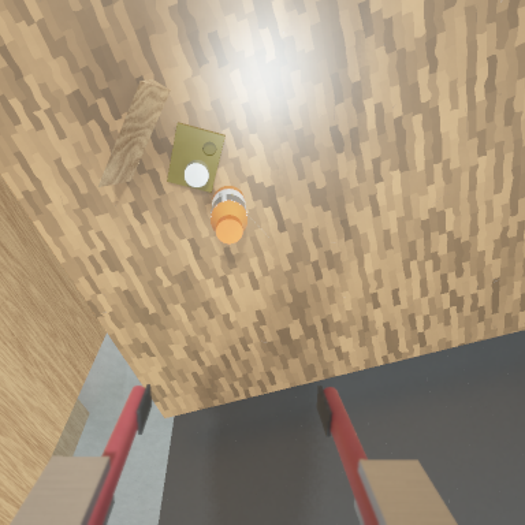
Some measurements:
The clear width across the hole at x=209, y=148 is 0.7in.
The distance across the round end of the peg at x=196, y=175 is 1.2in.
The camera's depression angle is 60°.
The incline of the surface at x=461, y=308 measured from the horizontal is 0°.
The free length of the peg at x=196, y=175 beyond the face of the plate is 0.7in.
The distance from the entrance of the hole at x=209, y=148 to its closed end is 0.3in.
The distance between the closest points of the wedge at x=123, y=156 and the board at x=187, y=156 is 0.9in.
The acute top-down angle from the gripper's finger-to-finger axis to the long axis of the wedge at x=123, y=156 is 60°.
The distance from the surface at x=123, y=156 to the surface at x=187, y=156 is 3.1in.
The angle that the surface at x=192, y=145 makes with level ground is 0°.
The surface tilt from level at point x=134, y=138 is 71°.
